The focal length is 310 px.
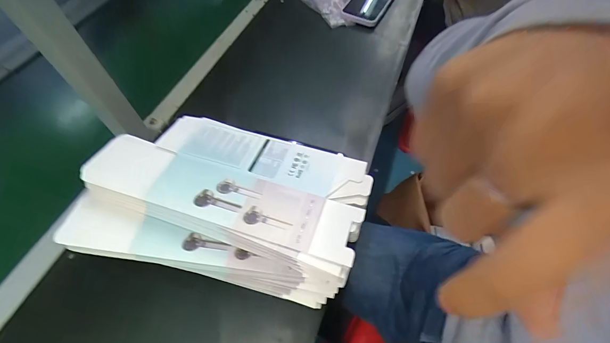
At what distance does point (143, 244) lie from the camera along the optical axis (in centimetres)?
28.8

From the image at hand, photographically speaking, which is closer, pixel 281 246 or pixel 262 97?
pixel 281 246

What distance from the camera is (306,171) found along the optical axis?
31.3cm

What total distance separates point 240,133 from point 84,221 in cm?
17.4

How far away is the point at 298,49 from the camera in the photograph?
640mm

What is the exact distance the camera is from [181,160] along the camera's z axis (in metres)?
0.318

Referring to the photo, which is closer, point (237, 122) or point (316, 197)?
point (316, 197)

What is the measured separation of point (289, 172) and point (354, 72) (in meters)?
0.558

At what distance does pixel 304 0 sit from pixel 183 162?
0.494 metres

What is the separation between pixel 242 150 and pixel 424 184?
0.720m

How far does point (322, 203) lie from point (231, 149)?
4.59 inches

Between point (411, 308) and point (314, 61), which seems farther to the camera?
point (314, 61)

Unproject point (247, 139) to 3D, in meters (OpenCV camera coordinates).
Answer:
(-0.062, -0.035, 0.341)

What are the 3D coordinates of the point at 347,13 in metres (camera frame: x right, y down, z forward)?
(0.084, -0.315, 0.620)

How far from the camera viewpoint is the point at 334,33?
2.009 feet

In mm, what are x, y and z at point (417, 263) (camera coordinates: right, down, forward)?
(167, 138, 466)

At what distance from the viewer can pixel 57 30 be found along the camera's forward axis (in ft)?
1.004

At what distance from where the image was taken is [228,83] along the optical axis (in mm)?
674

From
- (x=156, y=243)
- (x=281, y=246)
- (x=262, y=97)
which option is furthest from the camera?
(x=262, y=97)

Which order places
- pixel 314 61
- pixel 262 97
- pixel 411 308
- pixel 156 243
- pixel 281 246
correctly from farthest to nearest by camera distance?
1. pixel 262 97
2. pixel 314 61
3. pixel 411 308
4. pixel 156 243
5. pixel 281 246

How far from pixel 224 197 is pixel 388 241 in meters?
0.309

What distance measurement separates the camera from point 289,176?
0.306 metres

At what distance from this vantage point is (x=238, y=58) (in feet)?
2.121
